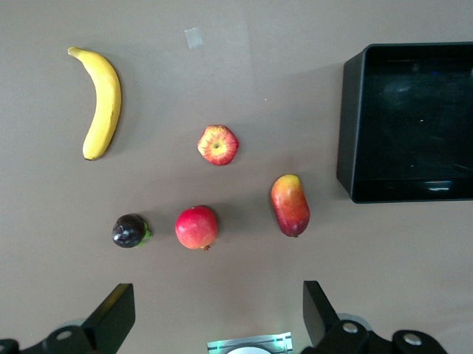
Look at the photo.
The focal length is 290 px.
### If the banana were pushed directly toward the centre of the photo, which way would it move in the image, left or right? Return JSON.
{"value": "right"}

### If the image is turned a quarter turn counterclockwise, does the apple end up higher or lower than the banana? Return JSON.
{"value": "higher"}

### Should a rope on the box at (347, 119) be pulled leftwards to centre it in the frame? Return JSON.
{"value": "yes"}

### To protect a centred gripper from the box at (347, 119), on which side should a bumper pad go, left or right? Return JSON.
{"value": "right"}

